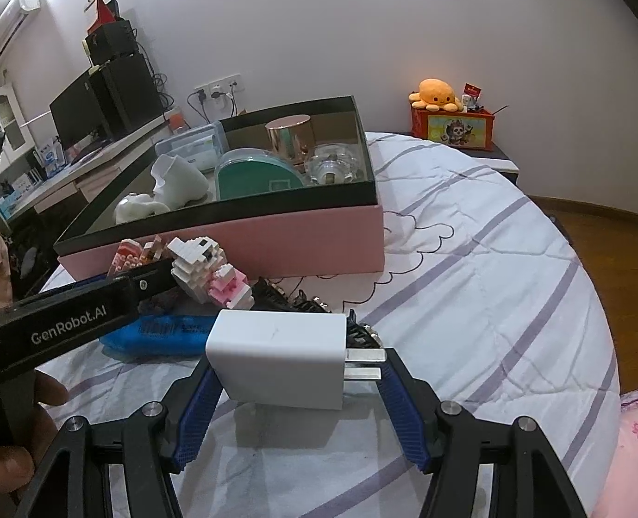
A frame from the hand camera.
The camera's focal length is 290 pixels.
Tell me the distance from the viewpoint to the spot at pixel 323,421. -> About 10.9 centimetres.
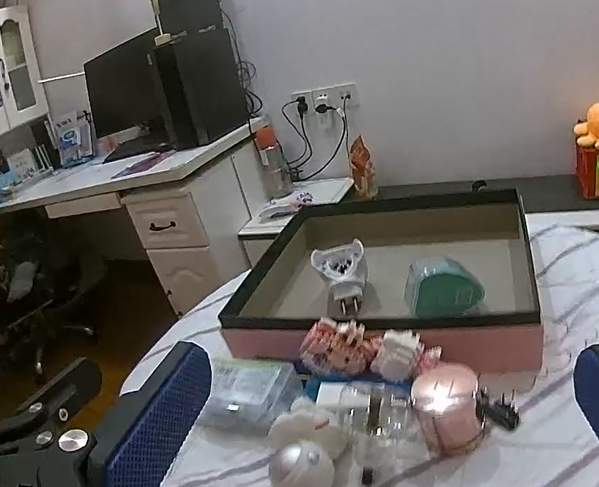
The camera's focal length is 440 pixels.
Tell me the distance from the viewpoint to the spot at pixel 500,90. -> About 124.3 centimetres.
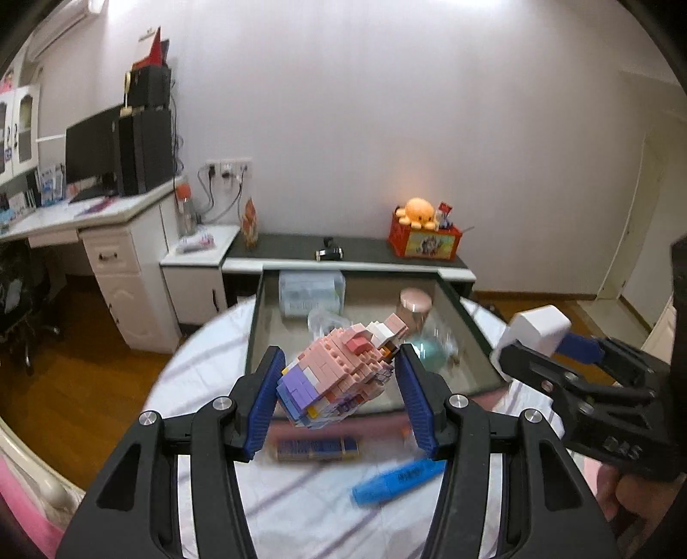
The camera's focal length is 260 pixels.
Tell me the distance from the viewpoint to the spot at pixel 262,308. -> About 35.3 centimetres.
